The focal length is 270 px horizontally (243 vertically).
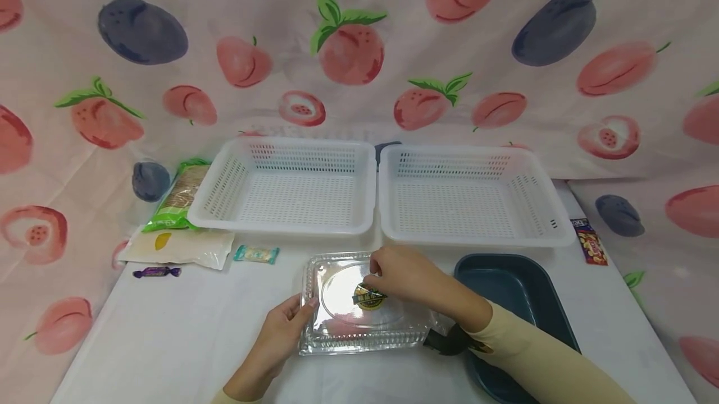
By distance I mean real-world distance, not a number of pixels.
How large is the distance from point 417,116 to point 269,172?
0.391 m

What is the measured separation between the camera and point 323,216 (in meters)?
0.622

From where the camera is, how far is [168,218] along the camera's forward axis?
0.583 m

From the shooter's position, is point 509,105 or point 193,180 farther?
point 193,180

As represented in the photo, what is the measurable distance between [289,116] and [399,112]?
0.753 ft

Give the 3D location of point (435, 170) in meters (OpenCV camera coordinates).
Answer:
(0.185, -0.088, 0.646)

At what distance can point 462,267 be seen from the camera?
58.1 cm

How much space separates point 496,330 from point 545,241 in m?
0.314

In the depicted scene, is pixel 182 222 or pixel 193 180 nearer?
pixel 182 222

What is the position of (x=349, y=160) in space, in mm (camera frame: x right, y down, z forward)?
(-20, -116, 664)

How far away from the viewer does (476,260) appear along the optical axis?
561 mm

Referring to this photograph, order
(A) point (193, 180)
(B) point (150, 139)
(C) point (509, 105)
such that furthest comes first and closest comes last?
(A) point (193, 180) > (B) point (150, 139) > (C) point (509, 105)

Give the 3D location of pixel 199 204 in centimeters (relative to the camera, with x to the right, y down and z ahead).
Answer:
(-30.9, 0.2, 52.7)

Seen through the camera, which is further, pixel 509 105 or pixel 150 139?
pixel 150 139

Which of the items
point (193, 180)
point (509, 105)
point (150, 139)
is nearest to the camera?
point (509, 105)

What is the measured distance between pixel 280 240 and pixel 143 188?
333 millimetres

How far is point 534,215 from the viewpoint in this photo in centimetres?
56.1

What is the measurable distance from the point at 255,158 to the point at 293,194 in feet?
0.461

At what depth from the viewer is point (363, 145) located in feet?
2.010

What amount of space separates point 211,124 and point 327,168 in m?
0.278

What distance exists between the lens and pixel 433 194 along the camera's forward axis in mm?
654

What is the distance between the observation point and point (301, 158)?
2.216 feet

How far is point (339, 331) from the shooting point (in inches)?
16.81
